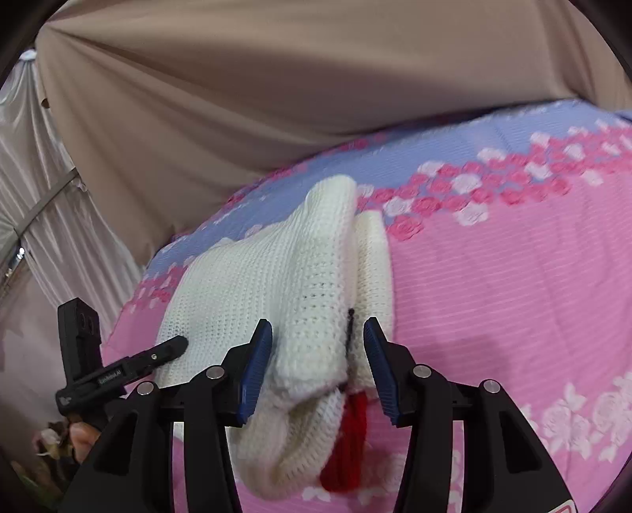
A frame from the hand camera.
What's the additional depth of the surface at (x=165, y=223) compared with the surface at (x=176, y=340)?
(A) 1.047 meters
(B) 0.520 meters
B
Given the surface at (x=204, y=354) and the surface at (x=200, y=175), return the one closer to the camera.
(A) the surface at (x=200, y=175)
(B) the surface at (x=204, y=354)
B
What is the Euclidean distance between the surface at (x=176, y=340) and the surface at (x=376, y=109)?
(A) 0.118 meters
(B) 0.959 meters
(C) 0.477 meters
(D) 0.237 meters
C
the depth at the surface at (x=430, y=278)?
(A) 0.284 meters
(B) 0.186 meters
B
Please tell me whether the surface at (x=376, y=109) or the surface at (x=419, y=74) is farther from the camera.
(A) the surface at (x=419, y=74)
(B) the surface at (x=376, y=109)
B
